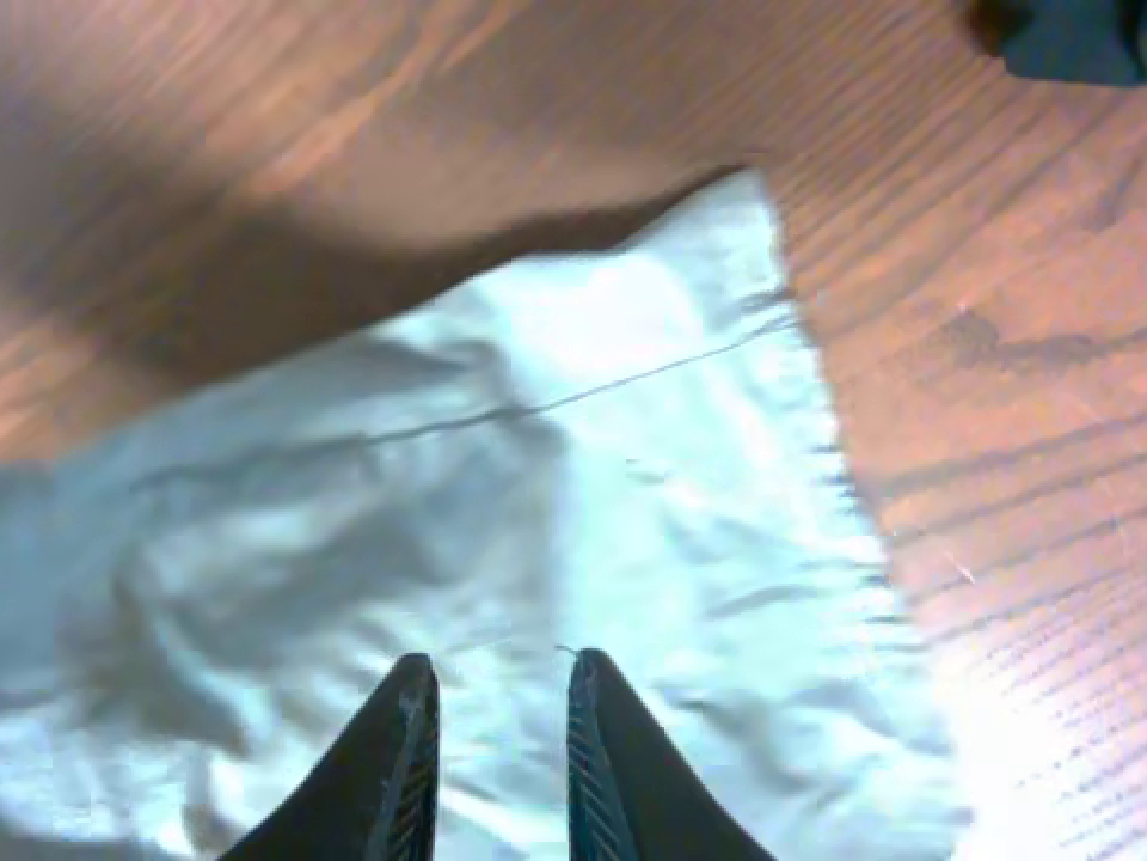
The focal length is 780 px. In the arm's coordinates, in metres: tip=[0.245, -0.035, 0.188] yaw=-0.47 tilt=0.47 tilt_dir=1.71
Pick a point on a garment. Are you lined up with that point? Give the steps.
Garment: at (1119, 44)
Going straight down, the gripper lands at: (657, 495)
Error right in the picture ≈ 0.126 m
Error up in the picture ≈ 0.134 m
Picture right, in the arm's axes = (cos(yaw), sin(yaw)) = (cos(-0.47), sin(-0.47)) = (0.892, -0.453)
Picture up, in the arm's axes = (-sin(yaw), cos(yaw)) = (0.453, 0.892)
Move = error right * picture right + error up * picture up = 0.126 * (0.892, -0.453) + 0.134 * (0.453, 0.892) = (0.173, 0.062) m
Target = tip + move = (0.245, -0.035) + (0.173, 0.062) = (0.418, 0.027) m
Length of the move = sqrt(0.173^2 + 0.062^2) = 0.184 m
Lined up (within 0.02 m)? 0.184 >= 0.02, so no
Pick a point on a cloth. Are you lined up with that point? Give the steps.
Cloth: at (72, 644)
Going straight down, the gripper lands at: (657, 495)
Error right in the picture ≈ -0.276 m
Error up in the picture ≈ -0.085 m
Picture right, in the arm's axes = (cos(yaw), sin(yaw)) = (cos(-0.47), sin(-0.47)) = (0.892, -0.453)
Picture up, in the arm's axes = (-sin(yaw), cos(yaw)) = (0.453, 0.892)
Move = error right * picture right + error up * picture up = -0.276 * (0.892, -0.453) + (-0.085) * (0.453, 0.892) = (-0.285, 0.049) m
Target = tip + move = (0.245, -0.035) + (-0.285, 0.049) = (-0.040, 0.014) m
Length of the move = sqrt((-0.285)^2 + 0.049^2) = 0.289 m
Lined up (within 0.02 m)? 0.289 >= 0.02, so no
